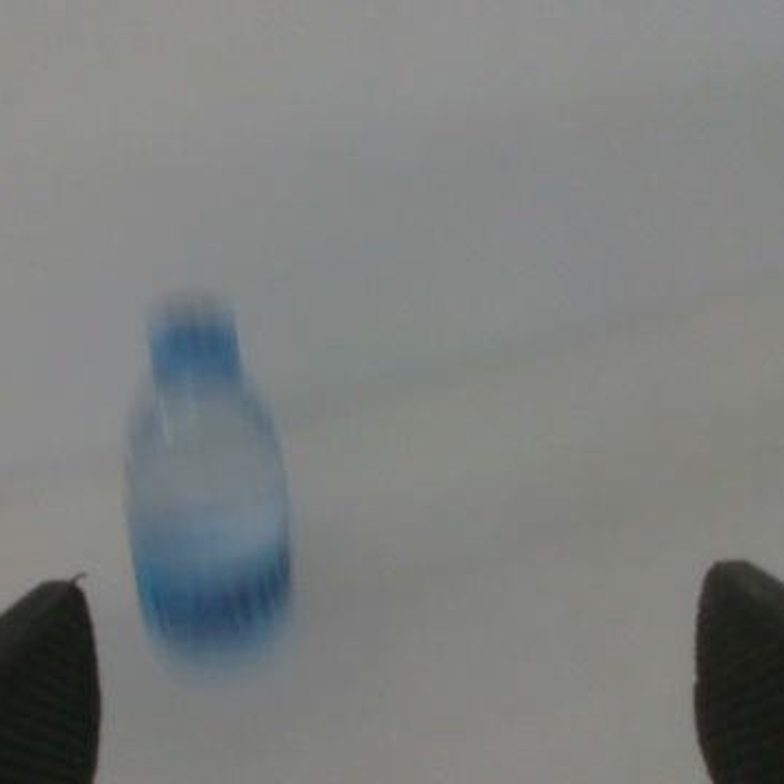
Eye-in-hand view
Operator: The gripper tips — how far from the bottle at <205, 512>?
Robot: 10.3 in
